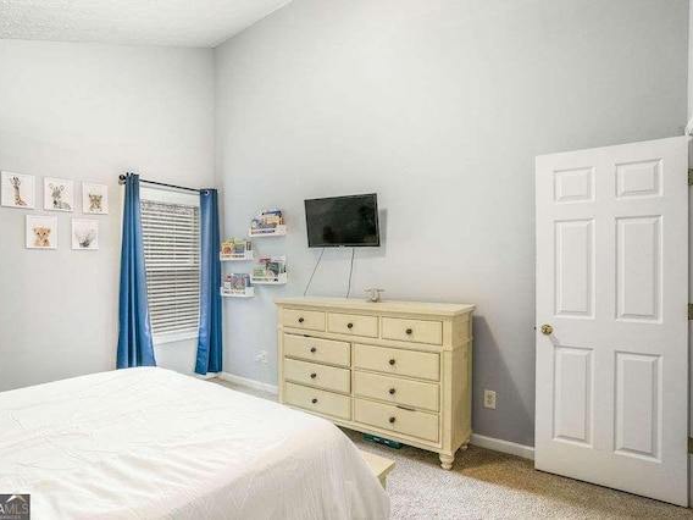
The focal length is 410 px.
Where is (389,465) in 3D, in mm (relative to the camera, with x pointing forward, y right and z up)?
(1982, 210, -997)

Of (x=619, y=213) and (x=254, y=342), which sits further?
(x=254, y=342)

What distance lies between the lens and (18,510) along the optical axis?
104 cm

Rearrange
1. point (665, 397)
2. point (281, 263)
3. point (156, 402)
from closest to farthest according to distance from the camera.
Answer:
point (156, 402)
point (665, 397)
point (281, 263)

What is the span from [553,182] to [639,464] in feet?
5.53

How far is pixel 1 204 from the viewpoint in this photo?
10.1 feet

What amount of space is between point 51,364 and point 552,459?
382cm

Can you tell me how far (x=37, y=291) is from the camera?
3282 mm

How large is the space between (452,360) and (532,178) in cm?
132

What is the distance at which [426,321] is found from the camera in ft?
8.78

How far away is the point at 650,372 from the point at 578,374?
0.35 meters

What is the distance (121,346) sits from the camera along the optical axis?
3.68 m

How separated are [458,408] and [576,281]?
110 cm

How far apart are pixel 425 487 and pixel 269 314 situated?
7.68 ft

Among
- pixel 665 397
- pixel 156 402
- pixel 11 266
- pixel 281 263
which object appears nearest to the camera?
pixel 156 402

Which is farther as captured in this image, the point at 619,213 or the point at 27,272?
the point at 27,272

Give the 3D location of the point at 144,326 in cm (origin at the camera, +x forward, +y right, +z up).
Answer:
(383, -190, -63)

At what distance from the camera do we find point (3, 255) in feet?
10.2

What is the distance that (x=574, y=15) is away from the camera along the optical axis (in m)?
2.60

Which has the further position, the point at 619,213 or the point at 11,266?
the point at 11,266

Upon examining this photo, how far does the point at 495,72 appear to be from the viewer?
2.87 metres

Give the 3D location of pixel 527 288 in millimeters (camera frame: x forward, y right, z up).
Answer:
(2781, 1228, -194)

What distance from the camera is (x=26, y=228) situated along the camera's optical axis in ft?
10.5
